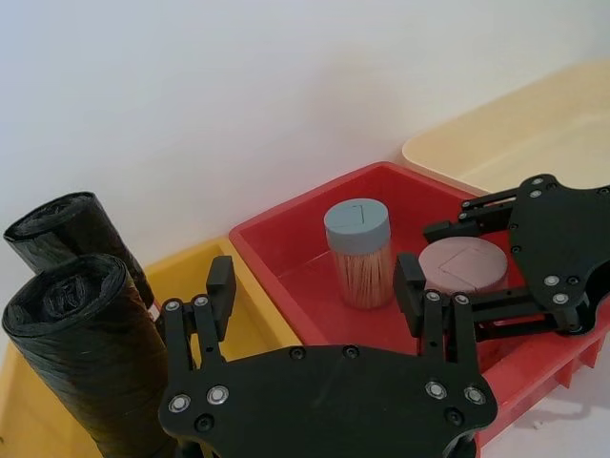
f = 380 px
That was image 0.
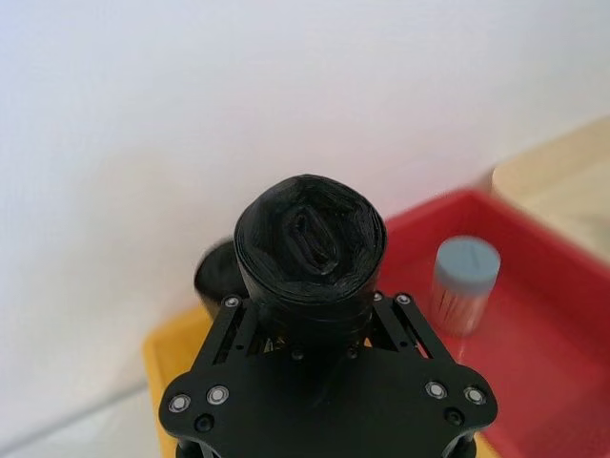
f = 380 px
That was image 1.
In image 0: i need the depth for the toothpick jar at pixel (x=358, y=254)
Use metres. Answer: 0.291 meters
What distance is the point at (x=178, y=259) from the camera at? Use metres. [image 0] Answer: 0.326 meters
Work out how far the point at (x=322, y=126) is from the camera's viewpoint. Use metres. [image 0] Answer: 0.359 meters
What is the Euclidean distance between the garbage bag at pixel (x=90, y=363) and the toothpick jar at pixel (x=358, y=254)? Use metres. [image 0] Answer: 0.199 meters
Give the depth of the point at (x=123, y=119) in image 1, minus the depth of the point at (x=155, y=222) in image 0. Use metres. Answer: -0.096 meters
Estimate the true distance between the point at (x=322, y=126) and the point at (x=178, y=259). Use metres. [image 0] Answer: 0.181 meters
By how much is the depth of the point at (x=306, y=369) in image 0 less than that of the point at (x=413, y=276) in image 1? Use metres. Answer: 0.305 meters
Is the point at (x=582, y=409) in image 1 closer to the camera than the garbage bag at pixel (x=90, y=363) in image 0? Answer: no
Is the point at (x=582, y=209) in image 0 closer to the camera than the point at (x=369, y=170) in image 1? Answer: yes
